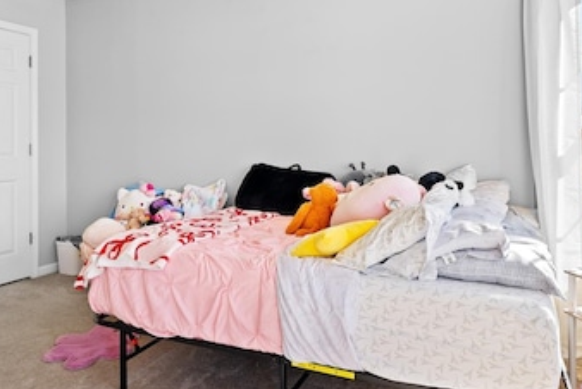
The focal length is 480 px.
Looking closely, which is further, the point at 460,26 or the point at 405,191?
the point at 460,26

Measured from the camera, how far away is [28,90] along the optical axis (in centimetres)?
423

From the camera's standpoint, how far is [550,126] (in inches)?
102

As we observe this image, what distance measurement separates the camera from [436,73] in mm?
3104

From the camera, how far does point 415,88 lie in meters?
3.17

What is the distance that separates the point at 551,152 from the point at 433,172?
0.69 meters

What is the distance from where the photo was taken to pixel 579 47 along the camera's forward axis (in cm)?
248

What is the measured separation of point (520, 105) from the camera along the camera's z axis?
2.89 metres

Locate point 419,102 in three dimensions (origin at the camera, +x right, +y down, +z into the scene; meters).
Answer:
(0.86, -0.63, 3.17)

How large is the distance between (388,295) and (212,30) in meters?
2.90

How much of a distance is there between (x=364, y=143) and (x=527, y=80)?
1.11 meters

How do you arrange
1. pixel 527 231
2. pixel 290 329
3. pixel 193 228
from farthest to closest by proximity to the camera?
pixel 193 228 > pixel 527 231 > pixel 290 329

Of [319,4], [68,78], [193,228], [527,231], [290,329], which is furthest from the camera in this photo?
[68,78]

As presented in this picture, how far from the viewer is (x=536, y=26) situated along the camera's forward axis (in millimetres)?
2628

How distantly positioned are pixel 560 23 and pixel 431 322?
1873mm

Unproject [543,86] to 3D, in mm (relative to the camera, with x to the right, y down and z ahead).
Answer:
(1399, -601, 2598)

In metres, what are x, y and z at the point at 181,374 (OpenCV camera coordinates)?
(-0.57, 0.93, 2.56)

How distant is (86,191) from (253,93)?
1.97 metres

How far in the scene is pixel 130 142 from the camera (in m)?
4.30

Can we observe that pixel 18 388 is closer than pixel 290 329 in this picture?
No

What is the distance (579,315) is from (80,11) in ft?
15.0

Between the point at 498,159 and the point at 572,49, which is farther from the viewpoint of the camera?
the point at 498,159

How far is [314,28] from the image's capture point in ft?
11.4
